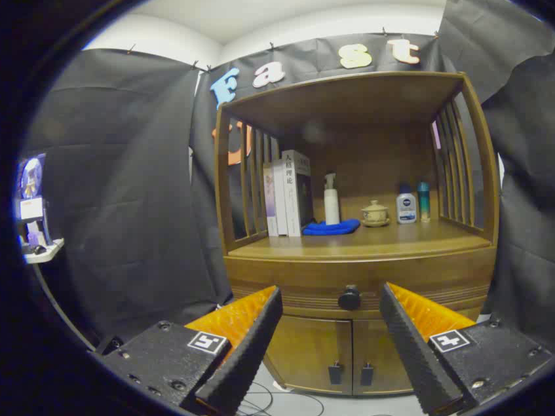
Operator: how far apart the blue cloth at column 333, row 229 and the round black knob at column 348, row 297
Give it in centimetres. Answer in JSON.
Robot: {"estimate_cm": 27.8}
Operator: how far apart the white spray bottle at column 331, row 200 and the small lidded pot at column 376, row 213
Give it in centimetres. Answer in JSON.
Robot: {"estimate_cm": 15.8}
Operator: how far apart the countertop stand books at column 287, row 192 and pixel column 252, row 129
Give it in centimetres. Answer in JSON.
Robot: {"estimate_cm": 25.0}
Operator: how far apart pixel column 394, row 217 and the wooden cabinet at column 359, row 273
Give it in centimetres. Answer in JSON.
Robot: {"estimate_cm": 43.8}
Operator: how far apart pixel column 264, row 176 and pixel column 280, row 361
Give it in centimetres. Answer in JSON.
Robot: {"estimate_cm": 60.6}
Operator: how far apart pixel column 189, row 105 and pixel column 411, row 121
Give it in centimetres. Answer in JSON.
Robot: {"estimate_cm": 138.5}
